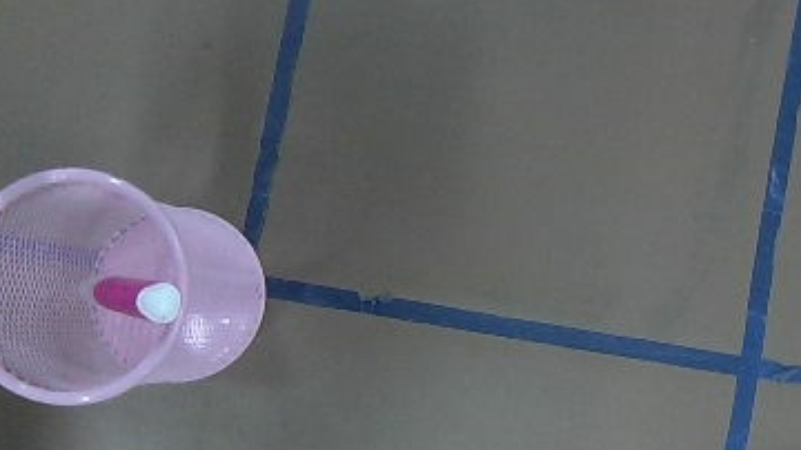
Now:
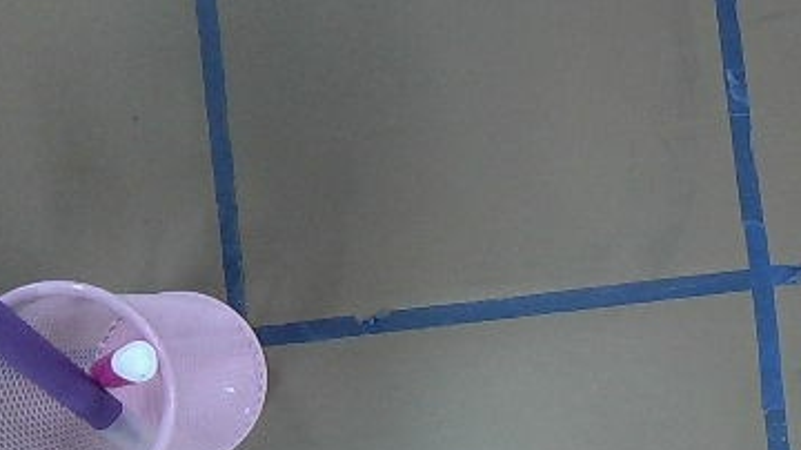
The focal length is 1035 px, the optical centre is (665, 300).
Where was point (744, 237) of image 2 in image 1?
[744, 324]
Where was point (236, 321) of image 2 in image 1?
[253, 264]
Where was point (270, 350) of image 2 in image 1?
[270, 301]
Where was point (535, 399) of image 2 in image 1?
[506, 419]
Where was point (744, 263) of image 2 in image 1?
[737, 349]
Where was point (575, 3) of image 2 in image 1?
[652, 64]
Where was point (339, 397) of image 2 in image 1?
[321, 364]
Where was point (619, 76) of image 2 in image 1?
[673, 143]
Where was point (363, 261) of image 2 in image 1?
[383, 243]
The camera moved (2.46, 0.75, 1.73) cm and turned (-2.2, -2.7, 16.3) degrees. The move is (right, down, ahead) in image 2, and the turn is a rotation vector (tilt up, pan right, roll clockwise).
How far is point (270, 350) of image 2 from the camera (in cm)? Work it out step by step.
Match in image 1: (270, 301)
Lens distortion: small
Corrected for the turn = (270, 301) rotated by (2.2, 2.7, -16.3) degrees = (335, 364)
Disparity in x = 335 - 270 = 65 px
Pixels from centre = 335 - 665 = -330 px
Depth = (focal length * move right - pixels from centre * move ahead) / disparity = (1035 * 2.46 - (-330) * 1.73) / 65 = (2546.1 - (-570.9)) / 65 = 3117 / 65 = 48.0 cm
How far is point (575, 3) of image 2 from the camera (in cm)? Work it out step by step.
Match in image 1: (652, 64)
Lens distortion: small
Corrected for the turn = (652, 64) rotated by (2.2, 2.7, -16.3) degrees = (628, 29)
Disparity in x = 628 - 575 = 53 px
Pixels from centre = 628 - 665 = -37 px
Depth = (focal length * move right - pixels from centre * move ahead) / disparity = (1035 * 2.46 - (-37) * 1.73) / 53 = (2546.1 - (-64.01)) / 53 = 2610.11 / 53 = 49.2 cm
